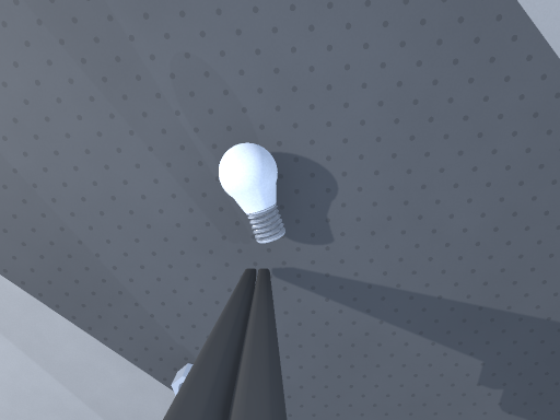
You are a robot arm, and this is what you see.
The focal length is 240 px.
Tell me the distance from the viewpoint to point column 160, row 88. In m, please. Use a full sentence.
=> The range from the camera to point column 160, row 88 is 0.102 metres.
Tell me the distance from the viewpoint to the bulb near column 253, row 187. In m, please. Use a full sentence.
=> The range from the camera to the bulb near column 253, row 187 is 0.089 metres.
Tell me the distance from the viewpoint to point column 148, row 188. In m, please. Use a full sentence.
=> The range from the camera to point column 148, row 188 is 0.113 metres.
